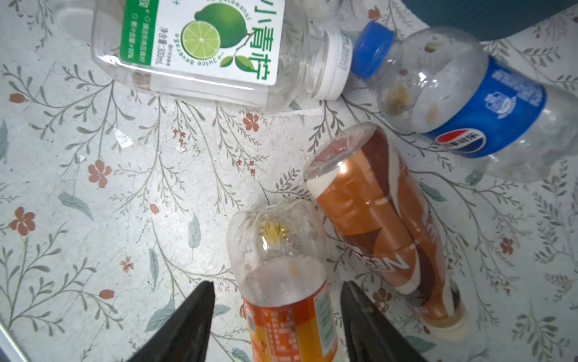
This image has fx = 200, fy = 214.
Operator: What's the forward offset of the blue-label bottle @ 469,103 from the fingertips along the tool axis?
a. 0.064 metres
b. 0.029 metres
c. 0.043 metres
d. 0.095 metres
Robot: a
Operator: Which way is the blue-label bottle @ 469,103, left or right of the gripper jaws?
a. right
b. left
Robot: a
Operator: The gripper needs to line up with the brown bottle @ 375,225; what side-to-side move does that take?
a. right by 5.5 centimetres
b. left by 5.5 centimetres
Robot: a
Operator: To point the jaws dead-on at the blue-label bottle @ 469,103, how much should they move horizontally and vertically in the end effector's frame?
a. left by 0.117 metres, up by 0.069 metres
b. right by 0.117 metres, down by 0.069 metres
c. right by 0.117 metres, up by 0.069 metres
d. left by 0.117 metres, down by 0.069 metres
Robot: c
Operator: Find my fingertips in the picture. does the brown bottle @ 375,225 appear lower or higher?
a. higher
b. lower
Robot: a
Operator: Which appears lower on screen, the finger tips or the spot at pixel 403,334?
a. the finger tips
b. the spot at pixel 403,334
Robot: b
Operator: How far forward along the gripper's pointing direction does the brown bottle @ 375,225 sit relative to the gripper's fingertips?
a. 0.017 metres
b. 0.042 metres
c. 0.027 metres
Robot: c
